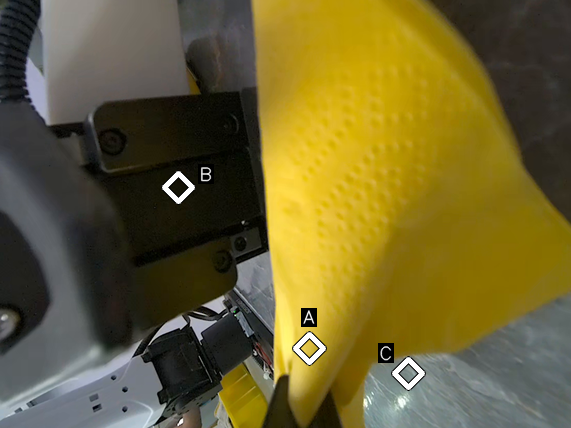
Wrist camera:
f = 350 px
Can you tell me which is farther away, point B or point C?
point C
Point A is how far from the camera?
7.9cm
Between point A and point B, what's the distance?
7.2cm
